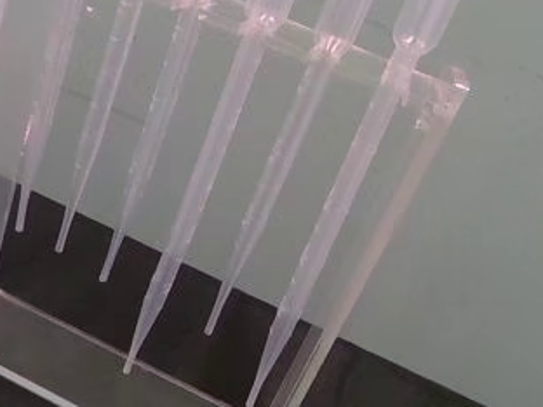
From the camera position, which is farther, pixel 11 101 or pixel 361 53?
pixel 11 101

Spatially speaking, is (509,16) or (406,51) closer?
(406,51)

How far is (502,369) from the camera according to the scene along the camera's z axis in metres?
0.693

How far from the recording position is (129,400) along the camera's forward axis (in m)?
0.312

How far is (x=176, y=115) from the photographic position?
25.73 inches

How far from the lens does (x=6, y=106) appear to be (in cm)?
25.4

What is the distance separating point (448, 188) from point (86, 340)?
0.405 metres

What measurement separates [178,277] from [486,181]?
334 millimetres

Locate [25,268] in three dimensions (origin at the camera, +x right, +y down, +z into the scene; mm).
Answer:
(-136, 36, 366)

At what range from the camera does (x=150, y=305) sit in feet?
0.905

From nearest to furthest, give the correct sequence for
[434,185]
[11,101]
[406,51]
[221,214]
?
[406,51]
[11,101]
[434,185]
[221,214]

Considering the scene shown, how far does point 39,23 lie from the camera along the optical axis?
248 mm

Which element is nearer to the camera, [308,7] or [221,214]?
[308,7]

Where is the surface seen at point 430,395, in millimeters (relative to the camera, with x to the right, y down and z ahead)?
(91, 112, 414)

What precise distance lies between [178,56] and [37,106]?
0.065 m

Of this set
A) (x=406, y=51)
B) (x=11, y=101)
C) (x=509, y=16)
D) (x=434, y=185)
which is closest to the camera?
(x=406, y=51)

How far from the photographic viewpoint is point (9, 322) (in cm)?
32.0

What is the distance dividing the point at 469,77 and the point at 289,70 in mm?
153

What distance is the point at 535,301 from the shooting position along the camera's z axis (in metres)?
0.662

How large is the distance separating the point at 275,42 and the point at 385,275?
0.486m

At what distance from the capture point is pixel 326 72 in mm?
229

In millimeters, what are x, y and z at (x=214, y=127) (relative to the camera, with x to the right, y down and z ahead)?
(-20, -26, 239)

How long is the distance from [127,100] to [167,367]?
0.382 metres
